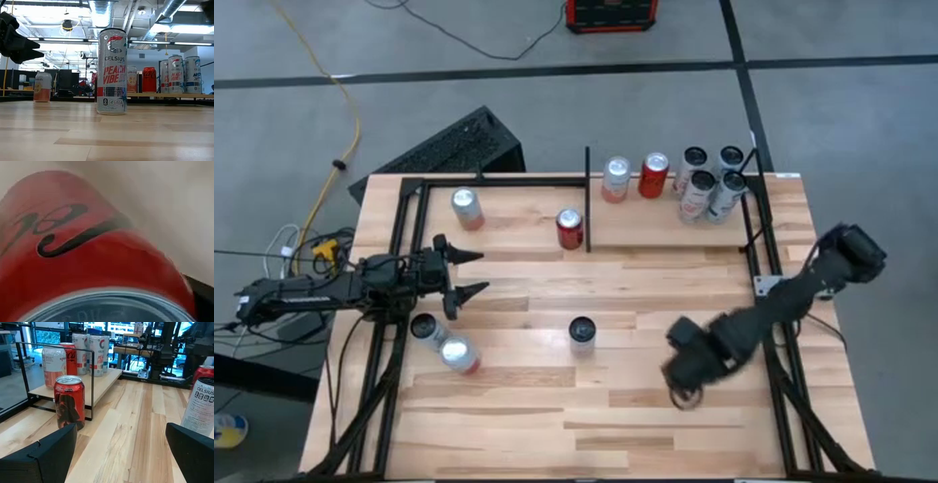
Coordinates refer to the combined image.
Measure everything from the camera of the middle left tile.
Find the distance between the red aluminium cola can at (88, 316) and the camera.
7 cm
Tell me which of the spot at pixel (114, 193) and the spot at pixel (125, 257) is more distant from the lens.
the spot at pixel (114, 193)
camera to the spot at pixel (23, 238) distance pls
8 cm
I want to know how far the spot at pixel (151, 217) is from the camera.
22 cm
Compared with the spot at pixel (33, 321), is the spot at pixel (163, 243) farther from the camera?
yep
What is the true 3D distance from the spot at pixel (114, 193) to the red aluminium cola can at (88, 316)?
15 cm
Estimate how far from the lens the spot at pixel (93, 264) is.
7 cm
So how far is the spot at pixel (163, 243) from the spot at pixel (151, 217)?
2 cm
